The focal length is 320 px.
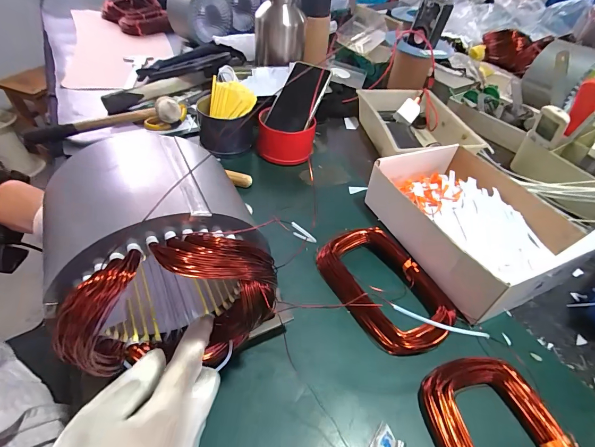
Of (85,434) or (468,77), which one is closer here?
(85,434)

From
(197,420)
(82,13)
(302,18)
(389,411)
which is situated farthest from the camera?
(82,13)

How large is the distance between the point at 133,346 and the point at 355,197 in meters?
0.405

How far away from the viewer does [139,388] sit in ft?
0.734

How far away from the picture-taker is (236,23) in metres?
1.127

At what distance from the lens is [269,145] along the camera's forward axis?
574 millimetres

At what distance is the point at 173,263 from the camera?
0.631 ft

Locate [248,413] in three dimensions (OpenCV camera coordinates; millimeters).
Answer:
(-46, 178, 306)

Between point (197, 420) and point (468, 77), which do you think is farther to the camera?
point (468, 77)

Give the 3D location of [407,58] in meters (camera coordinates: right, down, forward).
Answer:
(0.239, -0.357, 0.704)

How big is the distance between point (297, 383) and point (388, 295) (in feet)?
0.516

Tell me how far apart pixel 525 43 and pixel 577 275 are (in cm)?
86.4

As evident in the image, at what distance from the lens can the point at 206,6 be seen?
93.8cm

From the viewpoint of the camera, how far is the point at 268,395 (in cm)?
31.6

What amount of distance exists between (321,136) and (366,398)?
52.0 centimetres

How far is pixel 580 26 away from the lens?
1055mm

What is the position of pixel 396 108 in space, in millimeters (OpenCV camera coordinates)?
(220, -255, 721)

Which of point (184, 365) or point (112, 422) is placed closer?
point (112, 422)

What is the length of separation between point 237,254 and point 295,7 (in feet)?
2.419

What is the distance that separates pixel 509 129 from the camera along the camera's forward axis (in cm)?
68.8

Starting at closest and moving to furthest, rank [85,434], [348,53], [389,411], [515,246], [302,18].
1. [85,434]
2. [389,411]
3. [515,246]
4. [302,18]
5. [348,53]

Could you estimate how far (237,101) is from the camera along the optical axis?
1.850ft

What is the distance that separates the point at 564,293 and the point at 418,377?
25.9 centimetres
